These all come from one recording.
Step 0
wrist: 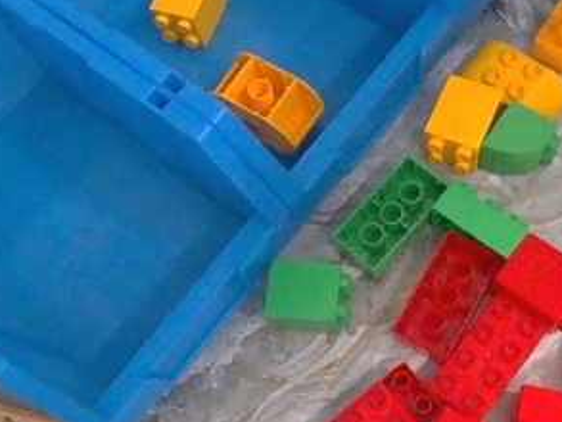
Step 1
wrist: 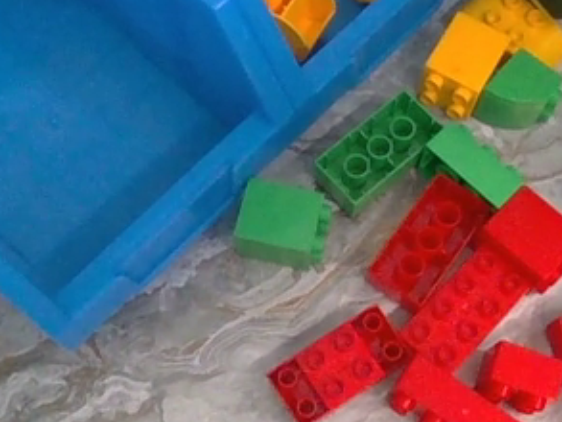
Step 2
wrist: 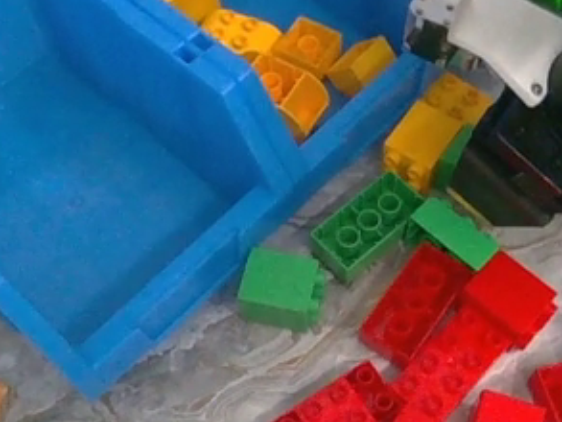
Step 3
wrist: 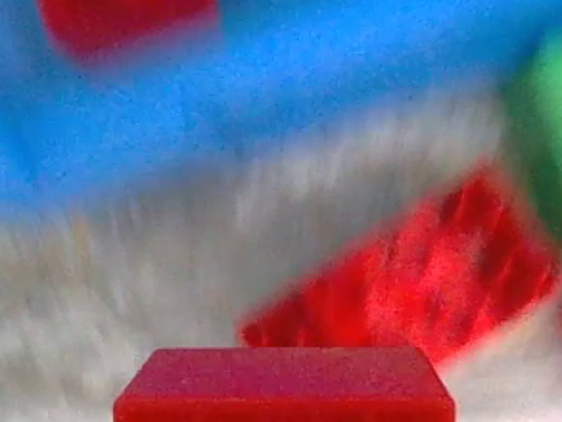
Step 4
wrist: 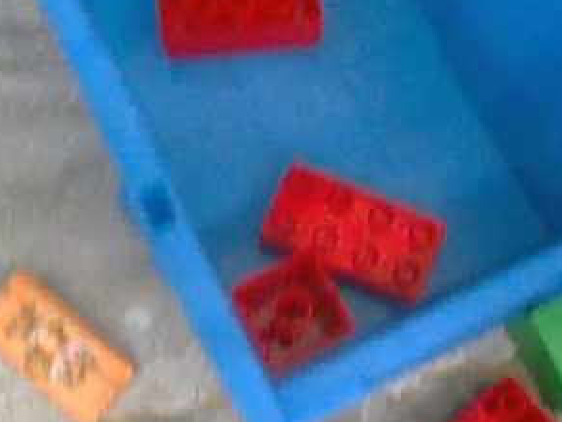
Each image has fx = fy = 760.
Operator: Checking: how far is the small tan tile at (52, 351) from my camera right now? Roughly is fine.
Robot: 28 centimeters
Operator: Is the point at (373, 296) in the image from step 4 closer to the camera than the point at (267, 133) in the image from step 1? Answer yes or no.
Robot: yes
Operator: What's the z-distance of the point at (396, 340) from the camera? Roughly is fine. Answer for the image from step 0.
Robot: 41 centimeters
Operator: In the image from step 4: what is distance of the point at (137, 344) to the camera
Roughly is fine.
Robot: 29 centimeters
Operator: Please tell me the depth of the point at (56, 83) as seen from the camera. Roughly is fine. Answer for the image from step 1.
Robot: 43 centimeters
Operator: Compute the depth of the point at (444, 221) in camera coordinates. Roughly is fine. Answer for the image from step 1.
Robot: 38 centimeters
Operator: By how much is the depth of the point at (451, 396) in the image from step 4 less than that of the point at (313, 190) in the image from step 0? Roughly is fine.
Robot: 12 centimeters
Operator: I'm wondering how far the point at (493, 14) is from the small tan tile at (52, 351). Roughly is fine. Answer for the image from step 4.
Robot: 20 centimeters
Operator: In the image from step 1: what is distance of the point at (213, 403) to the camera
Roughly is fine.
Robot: 37 centimeters
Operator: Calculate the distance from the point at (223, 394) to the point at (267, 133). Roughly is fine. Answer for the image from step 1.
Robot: 13 centimeters
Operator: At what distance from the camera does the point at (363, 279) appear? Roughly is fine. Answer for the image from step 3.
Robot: 16 centimeters
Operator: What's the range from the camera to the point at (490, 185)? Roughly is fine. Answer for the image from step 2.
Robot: 39 centimeters
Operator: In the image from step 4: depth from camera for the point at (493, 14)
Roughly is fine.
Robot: 27 centimeters
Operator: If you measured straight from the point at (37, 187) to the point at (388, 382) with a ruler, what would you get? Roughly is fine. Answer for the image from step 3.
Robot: 8 centimeters
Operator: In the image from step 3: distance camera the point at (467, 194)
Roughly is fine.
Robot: 16 centimeters
